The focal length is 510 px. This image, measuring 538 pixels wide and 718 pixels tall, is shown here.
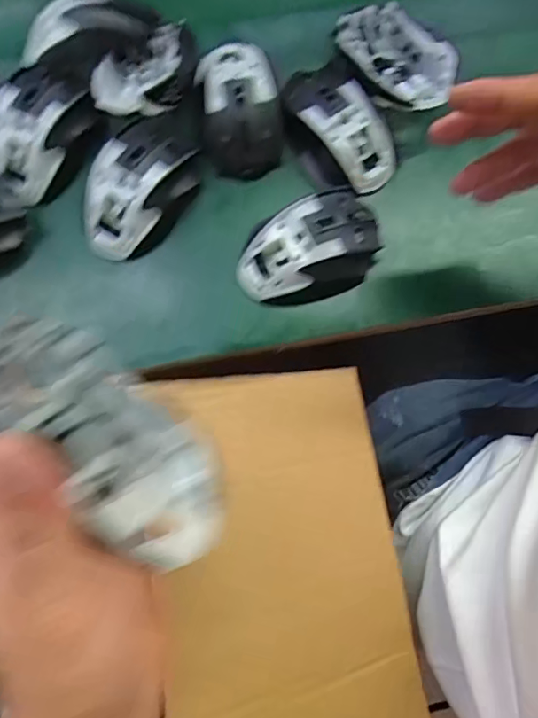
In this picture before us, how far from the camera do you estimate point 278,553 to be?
333 mm

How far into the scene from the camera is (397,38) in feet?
1.413

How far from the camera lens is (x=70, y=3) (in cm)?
41.7

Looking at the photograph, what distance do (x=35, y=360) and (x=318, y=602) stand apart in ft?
0.777

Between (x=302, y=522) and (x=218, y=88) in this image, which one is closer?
(x=302, y=522)

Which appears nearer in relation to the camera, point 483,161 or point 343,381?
point 483,161

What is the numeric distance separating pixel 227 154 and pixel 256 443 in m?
0.244

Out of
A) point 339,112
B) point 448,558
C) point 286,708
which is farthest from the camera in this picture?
point 339,112

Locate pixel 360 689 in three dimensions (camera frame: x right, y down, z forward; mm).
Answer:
(63, 227, 327)

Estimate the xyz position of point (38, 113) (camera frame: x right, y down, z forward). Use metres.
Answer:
(-0.175, -0.186, 0.414)

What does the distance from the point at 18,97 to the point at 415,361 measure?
15.79 inches

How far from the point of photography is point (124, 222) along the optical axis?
417 millimetres

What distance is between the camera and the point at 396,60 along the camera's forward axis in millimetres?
435

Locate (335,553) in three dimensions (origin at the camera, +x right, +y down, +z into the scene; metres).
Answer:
(0.048, 0.140, 0.350)

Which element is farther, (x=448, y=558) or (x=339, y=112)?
(x=339, y=112)

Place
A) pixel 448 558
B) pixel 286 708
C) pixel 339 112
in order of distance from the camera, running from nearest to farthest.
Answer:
pixel 286 708
pixel 448 558
pixel 339 112

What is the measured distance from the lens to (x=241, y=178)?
0.447 m

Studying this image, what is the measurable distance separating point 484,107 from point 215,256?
232mm

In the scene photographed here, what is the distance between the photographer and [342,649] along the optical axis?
32.7cm

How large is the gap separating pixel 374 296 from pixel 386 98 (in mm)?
153

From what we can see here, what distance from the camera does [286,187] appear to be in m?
0.442

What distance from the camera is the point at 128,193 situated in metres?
0.413

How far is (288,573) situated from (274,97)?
1.174 feet
